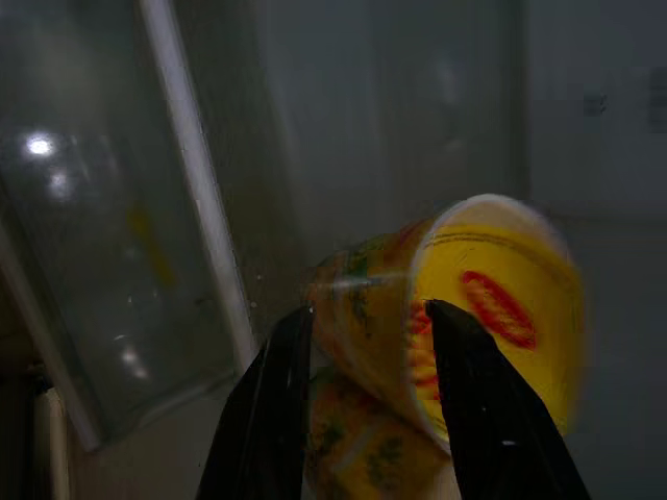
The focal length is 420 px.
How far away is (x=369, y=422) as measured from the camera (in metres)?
0.13

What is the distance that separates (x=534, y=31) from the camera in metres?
0.31

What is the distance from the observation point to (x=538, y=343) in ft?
0.48

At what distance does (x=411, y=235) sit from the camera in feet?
0.42

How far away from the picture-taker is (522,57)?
0.33 m

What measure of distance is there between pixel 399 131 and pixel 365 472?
0.35 metres

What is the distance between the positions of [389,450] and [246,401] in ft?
0.22

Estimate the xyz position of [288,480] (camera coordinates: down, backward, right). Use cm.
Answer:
(4.0, -7.1, -0.8)

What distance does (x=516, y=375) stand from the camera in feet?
0.27

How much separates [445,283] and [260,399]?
85 mm

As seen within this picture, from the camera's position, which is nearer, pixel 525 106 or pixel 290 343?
pixel 290 343

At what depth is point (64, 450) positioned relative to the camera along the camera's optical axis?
0.37 m

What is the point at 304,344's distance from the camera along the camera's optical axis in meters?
0.09

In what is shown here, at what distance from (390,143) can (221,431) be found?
0.38m

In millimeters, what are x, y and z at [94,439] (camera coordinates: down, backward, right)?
(180, -390, -223)

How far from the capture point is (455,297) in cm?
14.2

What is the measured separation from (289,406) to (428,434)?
0.195ft

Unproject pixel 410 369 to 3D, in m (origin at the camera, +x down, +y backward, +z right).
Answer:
(0.036, -0.121, 0.022)
